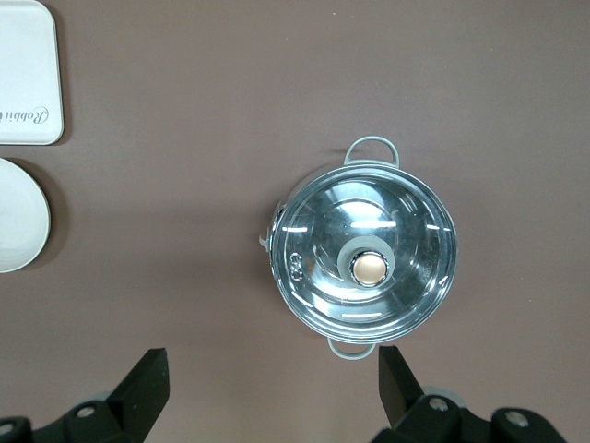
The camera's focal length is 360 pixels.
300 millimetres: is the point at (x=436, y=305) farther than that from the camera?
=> Yes.
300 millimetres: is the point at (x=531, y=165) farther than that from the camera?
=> Yes.
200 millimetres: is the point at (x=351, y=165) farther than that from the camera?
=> Yes.
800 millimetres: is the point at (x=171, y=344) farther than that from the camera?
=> No.
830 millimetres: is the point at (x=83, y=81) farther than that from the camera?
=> No.
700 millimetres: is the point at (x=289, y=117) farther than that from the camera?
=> No.
